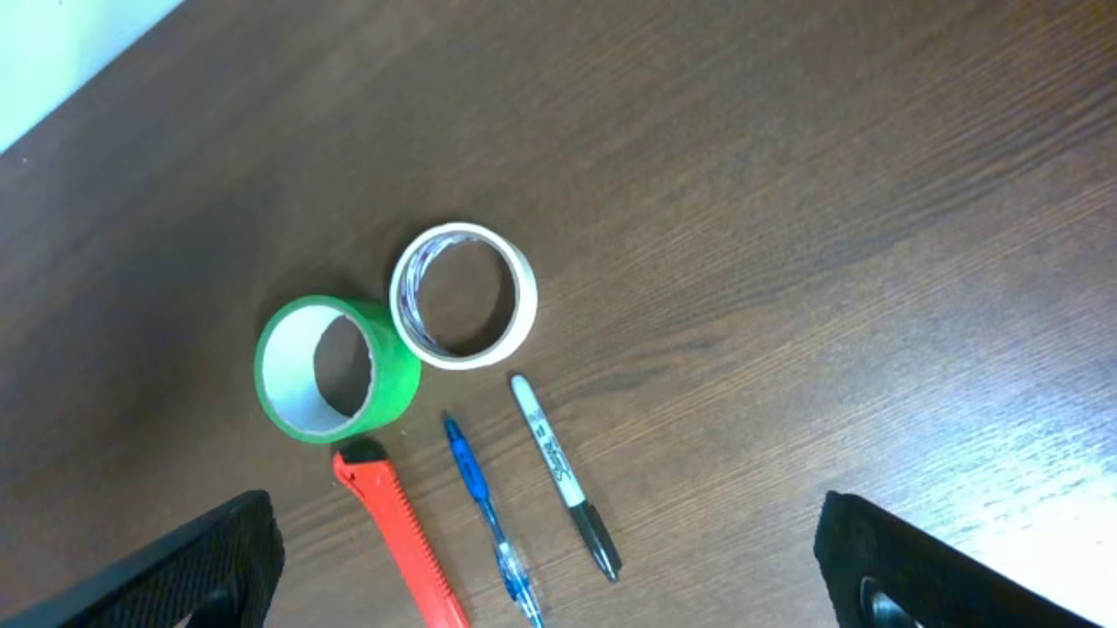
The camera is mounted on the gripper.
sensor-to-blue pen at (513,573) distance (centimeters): 35.4
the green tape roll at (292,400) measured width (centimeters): 9.3
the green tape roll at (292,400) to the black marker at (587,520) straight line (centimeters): 20.3
